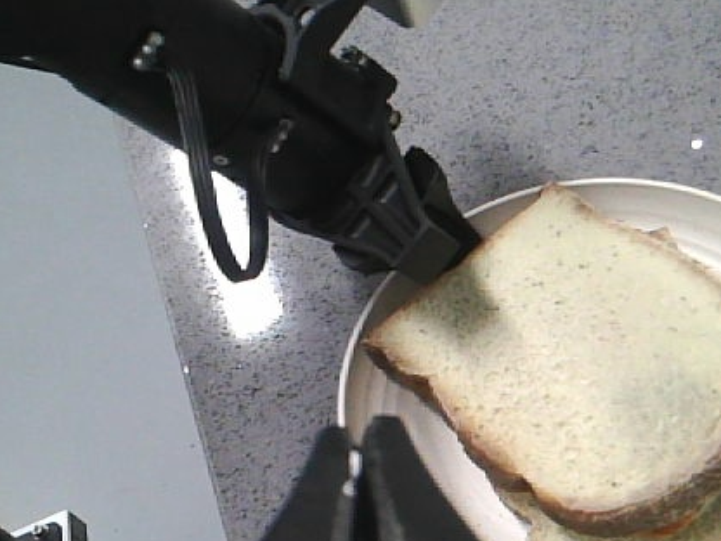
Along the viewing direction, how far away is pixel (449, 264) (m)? roughly 0.355 metres
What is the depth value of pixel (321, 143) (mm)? roughly 318 millimetres
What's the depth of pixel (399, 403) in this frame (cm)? roughly 36.9 centimetres
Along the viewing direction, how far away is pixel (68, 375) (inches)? roughly 62.3 inches
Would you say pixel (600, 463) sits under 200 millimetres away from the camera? no
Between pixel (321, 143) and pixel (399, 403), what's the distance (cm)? roughly 12.1 centimetres
